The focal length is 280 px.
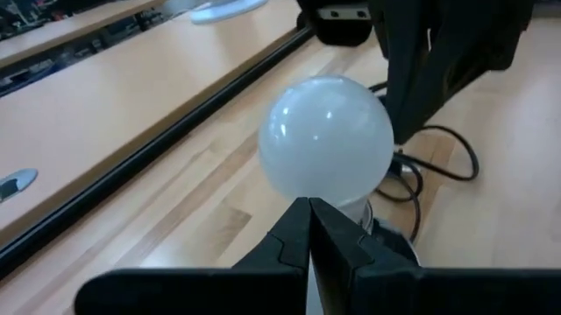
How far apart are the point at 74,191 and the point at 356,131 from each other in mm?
414

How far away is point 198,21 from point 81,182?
768mm

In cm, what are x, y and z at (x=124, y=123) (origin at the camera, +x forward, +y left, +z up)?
(48.4, 27.1, 6.2)

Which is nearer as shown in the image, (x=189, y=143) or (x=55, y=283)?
(x=55, y=283)

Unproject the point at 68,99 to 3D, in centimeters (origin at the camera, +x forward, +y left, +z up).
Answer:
(66.2, 50.5, 14.4)

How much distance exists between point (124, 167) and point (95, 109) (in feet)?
0.95

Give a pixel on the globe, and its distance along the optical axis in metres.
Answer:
(327, 136), 0.108 metres

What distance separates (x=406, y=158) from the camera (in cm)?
28.1

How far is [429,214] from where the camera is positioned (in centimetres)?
23.2

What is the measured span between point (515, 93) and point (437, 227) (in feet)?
0.73

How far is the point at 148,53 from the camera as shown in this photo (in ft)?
2.69

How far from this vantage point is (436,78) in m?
0.14

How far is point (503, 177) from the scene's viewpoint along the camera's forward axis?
24.4cm

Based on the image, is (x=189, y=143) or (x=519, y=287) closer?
(x=519, y=287)

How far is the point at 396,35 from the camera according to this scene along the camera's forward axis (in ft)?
0.48

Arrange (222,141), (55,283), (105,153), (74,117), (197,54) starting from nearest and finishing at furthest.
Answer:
(55,283) < (222,141) < (105,153) < (74,117) < (197,54)

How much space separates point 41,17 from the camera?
6.329 ft

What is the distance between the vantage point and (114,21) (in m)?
1.41
